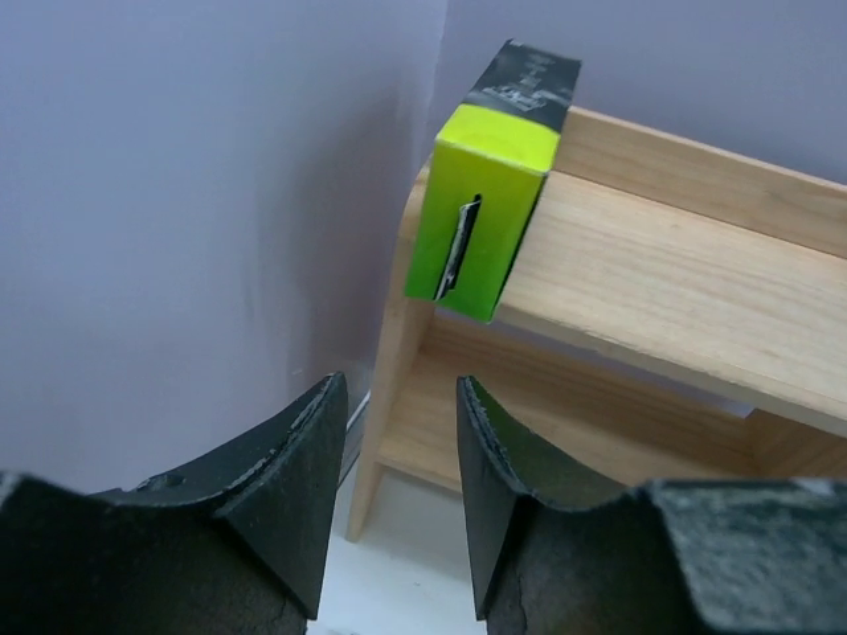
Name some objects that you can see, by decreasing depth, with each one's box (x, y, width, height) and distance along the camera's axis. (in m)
wooden shelf: [377, 318, 380, 173]; 0.540 m
wooden shelf: [498, 173, 349, 262]; 0.350 m
green and black box: [406, 41, 175, 280]; 0.231 m

